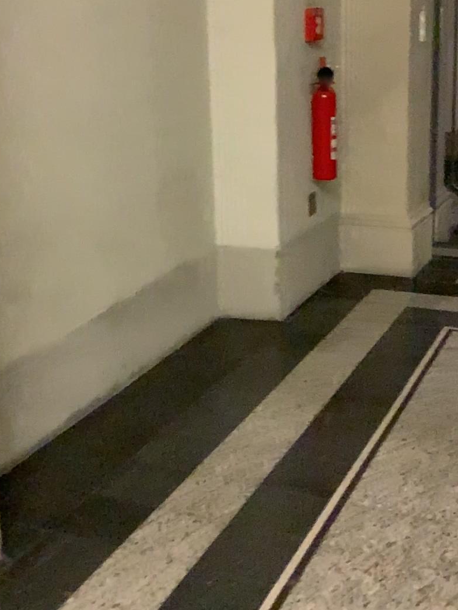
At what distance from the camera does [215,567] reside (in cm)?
218

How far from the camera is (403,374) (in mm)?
3263

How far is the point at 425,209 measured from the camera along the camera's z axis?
175 inches

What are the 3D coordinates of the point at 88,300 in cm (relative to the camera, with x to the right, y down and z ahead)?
(-45, -1, 297)

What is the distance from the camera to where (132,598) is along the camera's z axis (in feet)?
6.81

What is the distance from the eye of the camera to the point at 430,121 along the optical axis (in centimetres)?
455

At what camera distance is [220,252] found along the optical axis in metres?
3.81

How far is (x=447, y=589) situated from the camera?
2.08 metres

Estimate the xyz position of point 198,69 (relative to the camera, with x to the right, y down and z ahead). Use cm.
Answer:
(-12, -93, 356)

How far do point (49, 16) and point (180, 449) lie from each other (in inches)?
51.9

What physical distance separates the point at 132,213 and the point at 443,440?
1.28 metres

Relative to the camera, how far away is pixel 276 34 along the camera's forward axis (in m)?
3.54

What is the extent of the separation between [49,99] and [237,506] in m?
1.26

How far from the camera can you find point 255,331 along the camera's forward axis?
3766mm

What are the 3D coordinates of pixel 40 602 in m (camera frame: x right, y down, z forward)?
(-0.41, 0.64, 2.06)
